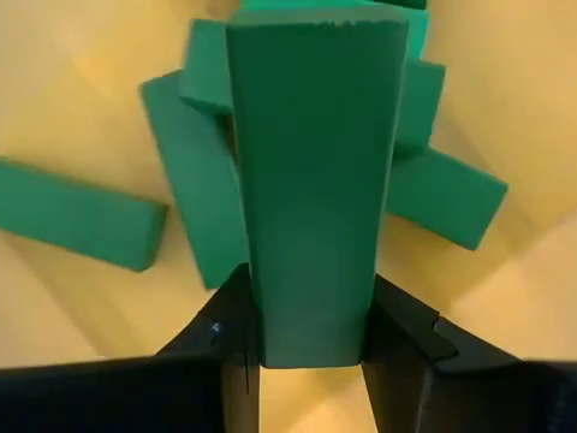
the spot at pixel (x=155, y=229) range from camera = 0.15 m
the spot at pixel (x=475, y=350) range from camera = 0.06 m
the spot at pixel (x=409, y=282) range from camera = 0.14 m
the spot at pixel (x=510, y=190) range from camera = 0.14 m
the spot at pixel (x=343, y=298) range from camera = 0.08 m
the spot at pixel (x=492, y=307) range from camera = 0.14 m
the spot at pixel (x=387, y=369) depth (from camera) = 0.08 m
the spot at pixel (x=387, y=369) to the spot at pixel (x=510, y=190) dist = 0.09 m
